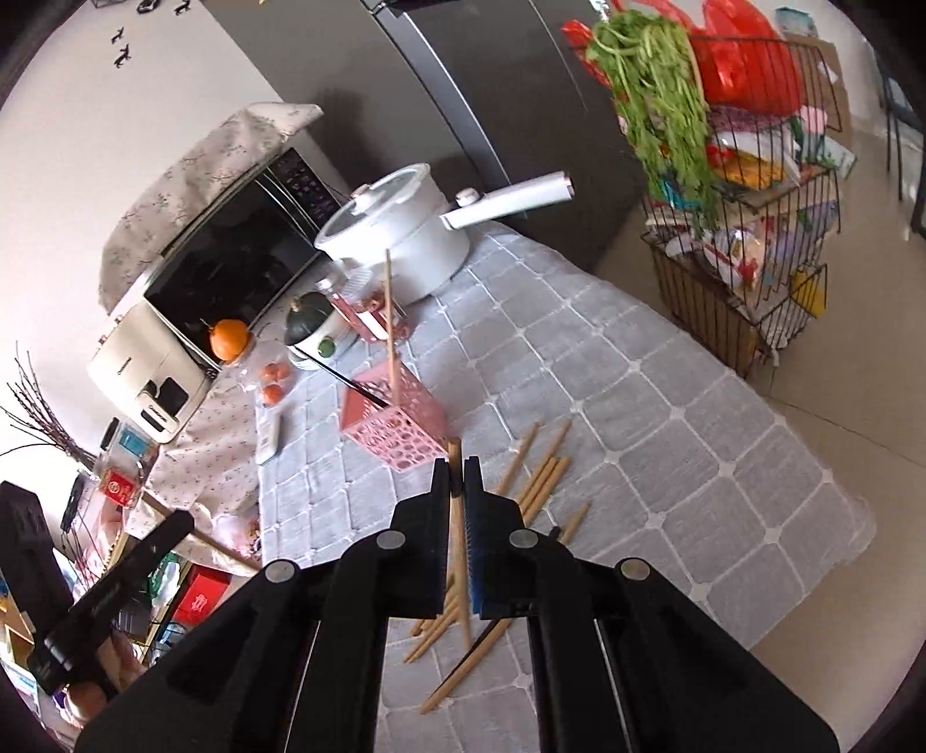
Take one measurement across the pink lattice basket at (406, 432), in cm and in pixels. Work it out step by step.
Actual size ≈ 9.1 cm
Edges: (364, 448), (426, 389)
Size in the image = √((426 - 364)² + (448 - 389)²) = 86 px
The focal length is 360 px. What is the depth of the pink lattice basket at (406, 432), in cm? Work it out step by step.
Depth = focal length × actual size / size in the image = 360 × 9.1 / 86 = 38.1 cm
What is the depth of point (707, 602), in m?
0.169
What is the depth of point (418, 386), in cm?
38.2
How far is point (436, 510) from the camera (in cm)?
9.6
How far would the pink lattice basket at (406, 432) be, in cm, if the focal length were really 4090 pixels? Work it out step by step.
Depth = focal length × actual size / size in the image = 4090 × 9.1 / 86 = 432.8 cm
